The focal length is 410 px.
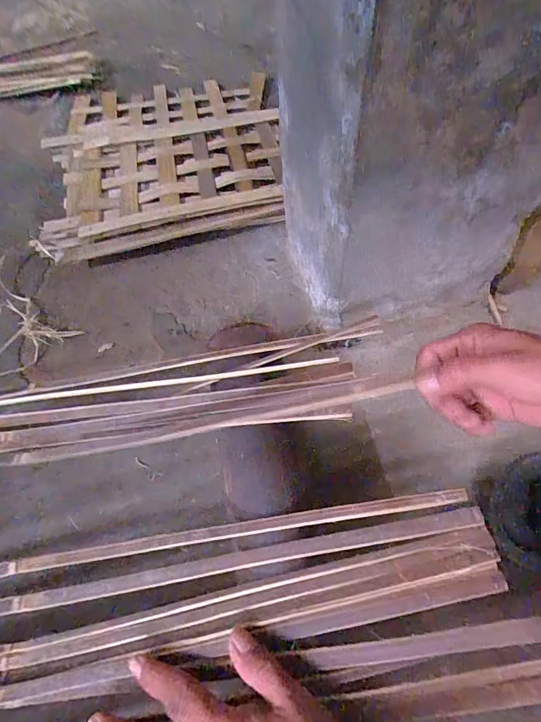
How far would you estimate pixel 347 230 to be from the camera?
0.354m

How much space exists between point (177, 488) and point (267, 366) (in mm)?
158

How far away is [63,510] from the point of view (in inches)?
15.87

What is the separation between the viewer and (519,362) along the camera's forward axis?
253 millimetres

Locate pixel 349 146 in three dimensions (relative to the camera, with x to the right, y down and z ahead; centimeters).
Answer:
(5.8, -15.7, 30.0)

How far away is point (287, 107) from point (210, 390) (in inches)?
12.21

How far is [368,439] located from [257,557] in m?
0.182

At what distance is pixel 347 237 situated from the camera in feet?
1.180

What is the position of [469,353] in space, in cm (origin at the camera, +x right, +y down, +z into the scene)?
(13.3, -0.5, 27.4)

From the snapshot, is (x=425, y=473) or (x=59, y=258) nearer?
(x=425, y=473)

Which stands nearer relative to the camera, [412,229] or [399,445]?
[412,229]

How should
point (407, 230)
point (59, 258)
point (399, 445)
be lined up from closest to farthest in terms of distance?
1. point (407, 230)
2. point (399, 445)
3. point (59, 258)

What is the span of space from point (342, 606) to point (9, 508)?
336 millimetres

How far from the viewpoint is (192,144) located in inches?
25.24

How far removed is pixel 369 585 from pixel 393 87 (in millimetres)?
327

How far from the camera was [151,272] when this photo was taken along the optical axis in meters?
0.566

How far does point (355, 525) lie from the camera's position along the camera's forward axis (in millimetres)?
297

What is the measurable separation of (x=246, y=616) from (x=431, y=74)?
377 mm

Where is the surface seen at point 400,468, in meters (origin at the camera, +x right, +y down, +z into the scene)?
(0.131, 0.108, 0.413)

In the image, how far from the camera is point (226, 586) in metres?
0.292

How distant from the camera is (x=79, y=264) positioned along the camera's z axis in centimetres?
54.6

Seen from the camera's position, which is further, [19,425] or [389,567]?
[19,425]

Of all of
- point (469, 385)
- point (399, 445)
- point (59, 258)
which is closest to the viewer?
point (469, 385)
